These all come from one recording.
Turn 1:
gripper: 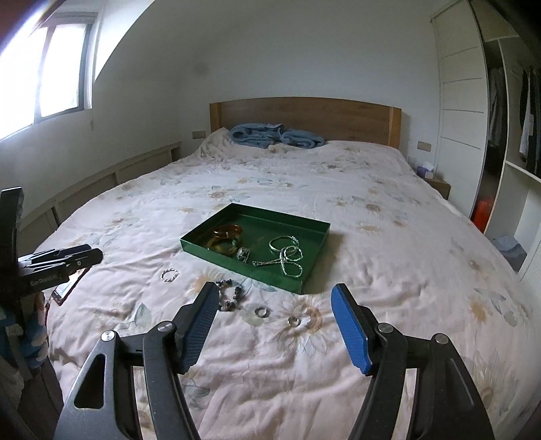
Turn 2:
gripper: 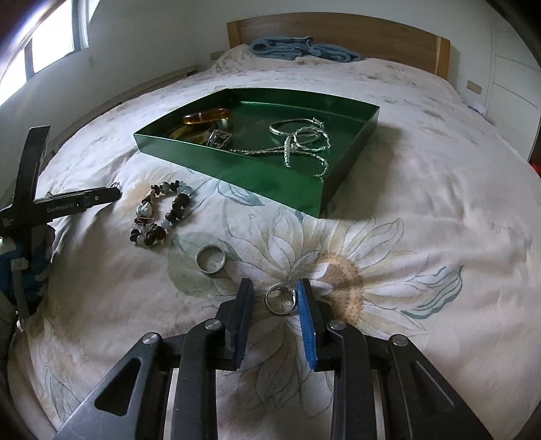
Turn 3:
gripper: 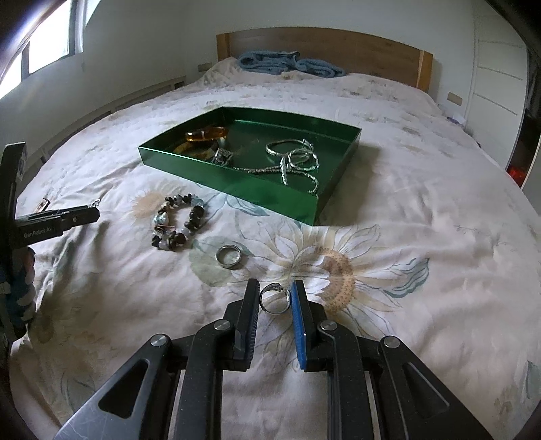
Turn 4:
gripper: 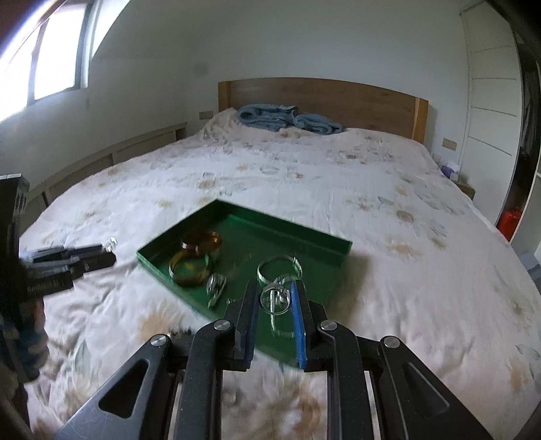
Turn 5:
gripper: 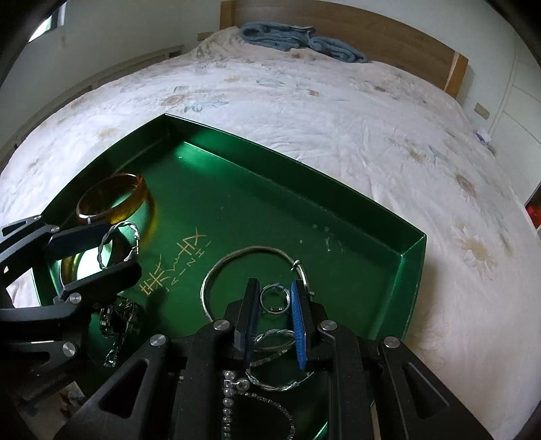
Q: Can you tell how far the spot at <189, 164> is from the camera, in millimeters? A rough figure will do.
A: 193 millimetres
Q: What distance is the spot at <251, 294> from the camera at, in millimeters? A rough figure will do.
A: 102 millimetres
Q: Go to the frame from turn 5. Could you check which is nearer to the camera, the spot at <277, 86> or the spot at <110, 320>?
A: the spot at <110, 320>
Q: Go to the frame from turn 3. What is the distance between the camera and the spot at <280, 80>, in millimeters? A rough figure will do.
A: 1067 millimetres
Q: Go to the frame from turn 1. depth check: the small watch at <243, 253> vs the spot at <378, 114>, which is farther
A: the spot at <378, 114>
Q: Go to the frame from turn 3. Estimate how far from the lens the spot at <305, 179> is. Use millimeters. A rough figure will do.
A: 236 millimetres
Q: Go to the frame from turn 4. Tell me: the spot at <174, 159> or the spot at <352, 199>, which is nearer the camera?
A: the spot at <352, 199>
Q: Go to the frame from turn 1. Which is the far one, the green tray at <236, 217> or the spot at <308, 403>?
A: the green tray at <236, 217>
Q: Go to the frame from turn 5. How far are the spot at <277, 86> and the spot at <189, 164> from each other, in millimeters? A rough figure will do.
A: 342 millimetres
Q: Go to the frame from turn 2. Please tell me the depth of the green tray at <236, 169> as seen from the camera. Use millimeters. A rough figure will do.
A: 162 millimetres
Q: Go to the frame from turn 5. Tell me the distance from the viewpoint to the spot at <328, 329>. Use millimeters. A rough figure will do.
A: 76 millimetres
